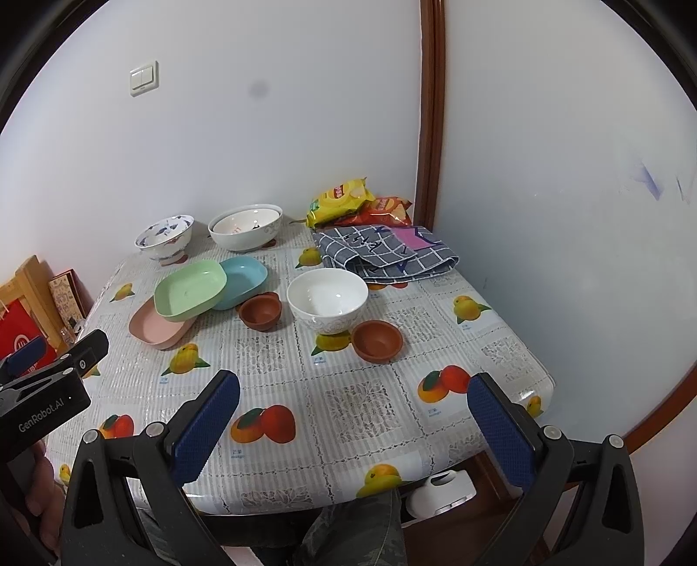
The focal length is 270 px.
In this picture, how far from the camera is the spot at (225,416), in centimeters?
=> 9 cm
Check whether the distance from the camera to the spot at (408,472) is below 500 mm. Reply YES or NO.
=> YES
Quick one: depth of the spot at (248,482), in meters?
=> 0.23 m
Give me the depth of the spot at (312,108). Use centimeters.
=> 59 cm
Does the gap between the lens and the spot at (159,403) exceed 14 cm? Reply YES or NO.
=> YES
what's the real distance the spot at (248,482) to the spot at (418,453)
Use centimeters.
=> 20 cm
